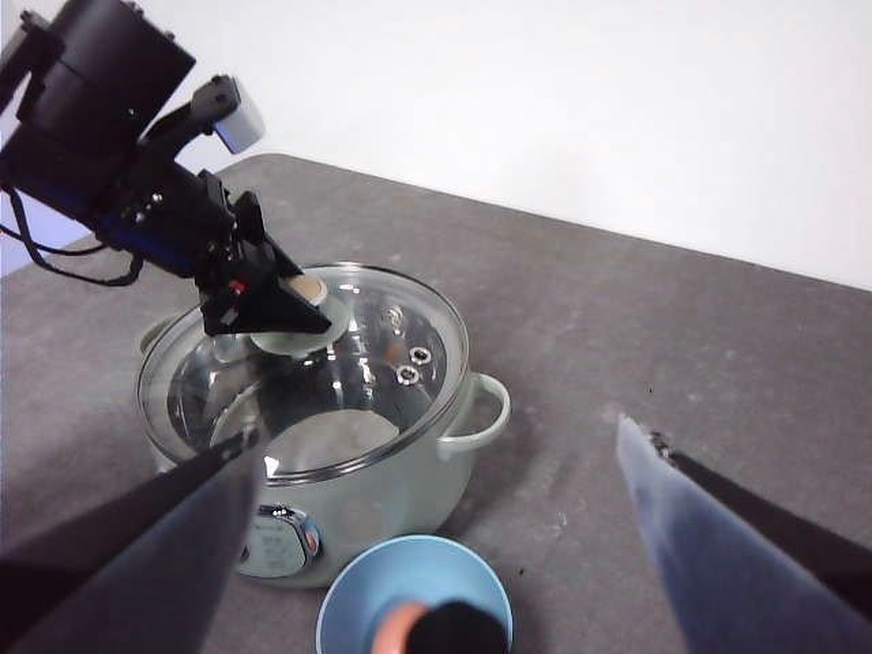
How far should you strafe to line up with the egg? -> From here, 3.6 centimetres to the left.
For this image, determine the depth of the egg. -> The camera is 40.7 centimetres from the egg.
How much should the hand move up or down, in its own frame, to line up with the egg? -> Go 26.5 centimetres down.
